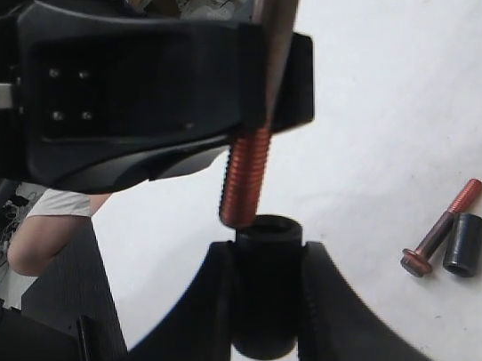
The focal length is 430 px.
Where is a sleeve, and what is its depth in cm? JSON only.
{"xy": [264, 310], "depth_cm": 10.3}
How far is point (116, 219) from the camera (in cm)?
62.8
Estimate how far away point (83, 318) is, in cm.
50.3
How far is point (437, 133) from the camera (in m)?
0.34
